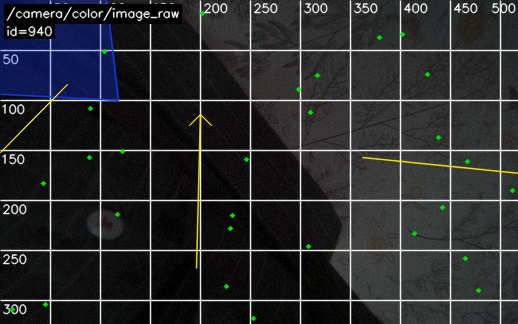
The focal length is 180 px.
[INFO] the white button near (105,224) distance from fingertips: 2.6 in.
